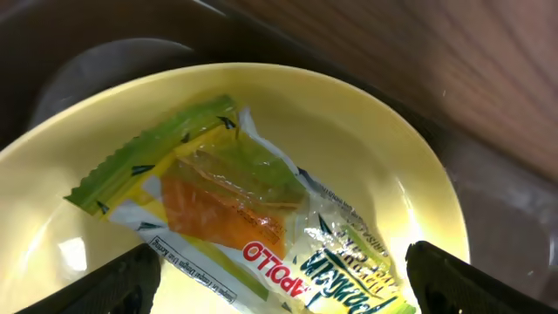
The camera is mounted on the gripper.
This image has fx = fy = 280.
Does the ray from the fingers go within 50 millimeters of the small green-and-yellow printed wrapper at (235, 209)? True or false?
true

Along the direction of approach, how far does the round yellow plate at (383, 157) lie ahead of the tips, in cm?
2.8 centimeters

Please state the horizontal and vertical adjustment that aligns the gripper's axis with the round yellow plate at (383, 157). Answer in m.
right 0.040 meters and up 0.024 meters

